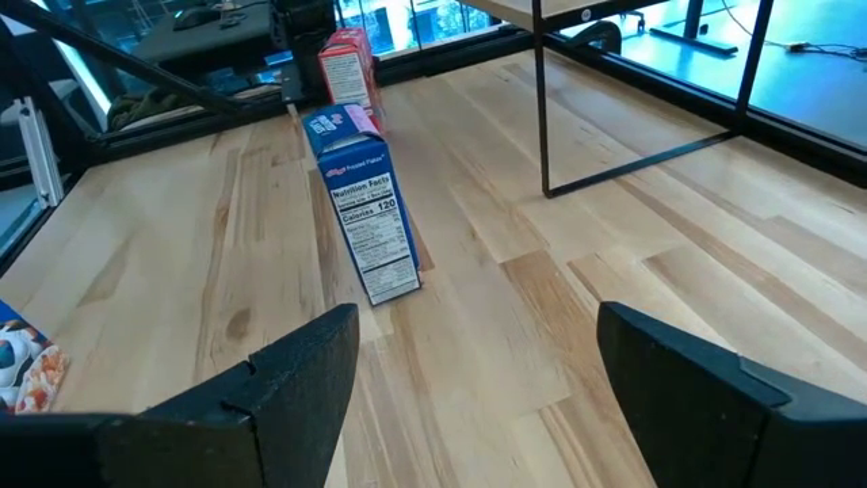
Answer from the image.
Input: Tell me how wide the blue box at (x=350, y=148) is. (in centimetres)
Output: 4.0 cm.
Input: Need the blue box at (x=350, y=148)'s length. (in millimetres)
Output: 135 mm.
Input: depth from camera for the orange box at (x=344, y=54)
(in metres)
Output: 0.434 m.
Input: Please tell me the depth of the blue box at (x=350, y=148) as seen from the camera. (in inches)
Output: 9.8 in.
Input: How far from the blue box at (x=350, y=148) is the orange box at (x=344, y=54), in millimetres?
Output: 233 mm.
